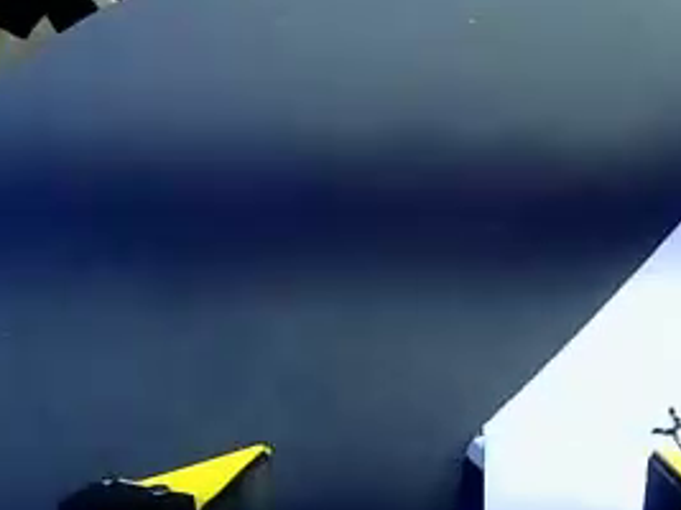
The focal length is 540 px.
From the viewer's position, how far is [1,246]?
327 mm

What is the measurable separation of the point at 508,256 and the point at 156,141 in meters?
0.242

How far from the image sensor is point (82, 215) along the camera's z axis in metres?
0.327

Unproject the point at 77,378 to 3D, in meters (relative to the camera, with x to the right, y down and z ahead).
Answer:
(-0.151, 0.066, 0.272)

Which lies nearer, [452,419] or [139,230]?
[452,419]

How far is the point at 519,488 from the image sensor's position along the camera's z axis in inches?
7.55

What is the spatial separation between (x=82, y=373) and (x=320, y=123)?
208 mm

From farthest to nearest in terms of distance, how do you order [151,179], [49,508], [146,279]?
1. [151,179]
2. [146,279]
3. [49,508]

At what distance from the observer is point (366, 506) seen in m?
0.224

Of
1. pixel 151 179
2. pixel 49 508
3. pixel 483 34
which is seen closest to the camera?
pixel 49 508

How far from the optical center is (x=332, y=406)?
9.79 inches

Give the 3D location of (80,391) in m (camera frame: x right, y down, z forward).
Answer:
(-0.147, 0.072, 0.268)

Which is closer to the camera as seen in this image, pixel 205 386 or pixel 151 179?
pixel 205 386

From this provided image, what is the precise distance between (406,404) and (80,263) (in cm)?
21.4

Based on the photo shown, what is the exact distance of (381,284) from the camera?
0.908ft

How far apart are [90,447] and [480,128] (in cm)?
29.3

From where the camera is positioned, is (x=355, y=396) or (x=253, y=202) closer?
(x=355, y=396)

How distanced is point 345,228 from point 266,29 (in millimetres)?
202

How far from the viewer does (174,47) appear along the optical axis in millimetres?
402

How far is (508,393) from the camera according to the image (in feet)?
0.788

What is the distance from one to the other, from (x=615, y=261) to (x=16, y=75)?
0.519 m

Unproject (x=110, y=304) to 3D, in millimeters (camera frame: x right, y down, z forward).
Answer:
(-134, 27, 292)

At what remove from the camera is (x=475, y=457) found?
8.76 inches
